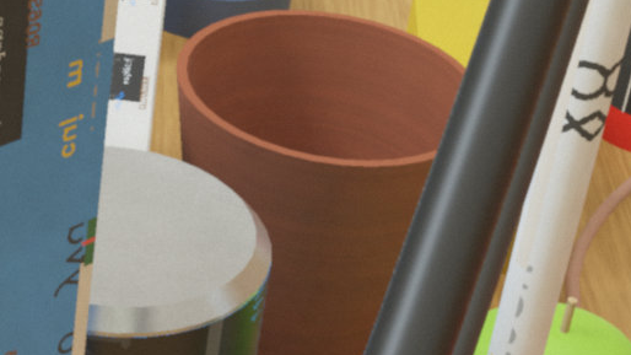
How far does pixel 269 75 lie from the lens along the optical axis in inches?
23.18

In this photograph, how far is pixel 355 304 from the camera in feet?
1.801

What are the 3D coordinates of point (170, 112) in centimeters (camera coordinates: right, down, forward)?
(-5.4, -2.4, 69.2)

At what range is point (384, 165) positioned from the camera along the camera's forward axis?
1.686ft

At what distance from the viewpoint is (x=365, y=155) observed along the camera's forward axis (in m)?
0.599

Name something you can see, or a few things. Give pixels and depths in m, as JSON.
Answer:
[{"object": "cup", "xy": [311, 198], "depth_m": 0.519}]

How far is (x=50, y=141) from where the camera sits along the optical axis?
33.9cm

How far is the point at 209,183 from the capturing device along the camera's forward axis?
17.56 inches

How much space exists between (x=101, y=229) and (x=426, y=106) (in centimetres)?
18.1

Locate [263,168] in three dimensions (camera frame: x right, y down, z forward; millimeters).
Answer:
(-14, -2, 517)

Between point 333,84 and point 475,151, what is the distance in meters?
0.353

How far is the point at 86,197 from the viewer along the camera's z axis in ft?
1.163

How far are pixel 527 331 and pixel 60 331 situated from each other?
0.107 m

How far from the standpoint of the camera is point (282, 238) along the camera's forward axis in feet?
1.741
